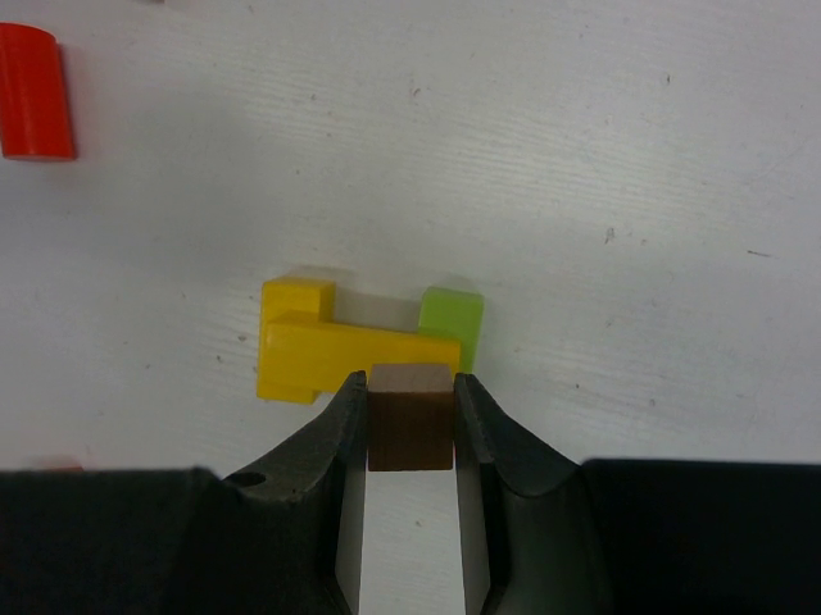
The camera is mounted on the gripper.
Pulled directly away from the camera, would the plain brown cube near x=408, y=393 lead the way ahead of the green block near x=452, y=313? no
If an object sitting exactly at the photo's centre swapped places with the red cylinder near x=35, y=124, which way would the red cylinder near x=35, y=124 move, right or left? right
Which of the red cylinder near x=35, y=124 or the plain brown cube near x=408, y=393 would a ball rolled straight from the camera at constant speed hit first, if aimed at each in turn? the plain brown cube
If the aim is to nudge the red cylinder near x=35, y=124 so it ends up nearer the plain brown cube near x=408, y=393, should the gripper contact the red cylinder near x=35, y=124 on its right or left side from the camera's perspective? left
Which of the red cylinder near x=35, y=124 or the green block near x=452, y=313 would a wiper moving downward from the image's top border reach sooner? the red cylinder
